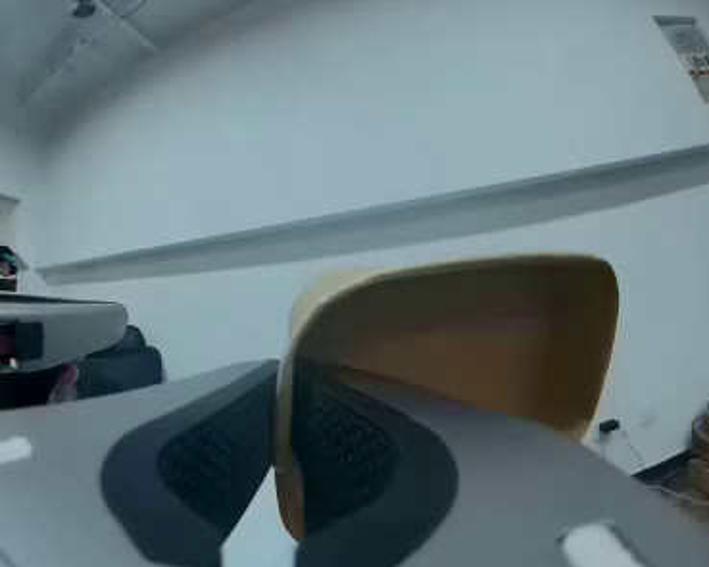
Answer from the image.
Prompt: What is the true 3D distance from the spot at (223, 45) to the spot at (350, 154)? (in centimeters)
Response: 120.9 cm

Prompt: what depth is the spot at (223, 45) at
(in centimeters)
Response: 129.0 cm

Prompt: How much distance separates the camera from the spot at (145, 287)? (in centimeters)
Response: 153.8 cm

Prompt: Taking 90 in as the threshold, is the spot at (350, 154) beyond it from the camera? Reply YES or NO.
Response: NO

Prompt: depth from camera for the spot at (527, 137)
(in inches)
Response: 40.2 in

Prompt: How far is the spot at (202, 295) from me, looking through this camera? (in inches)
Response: 57.1 in

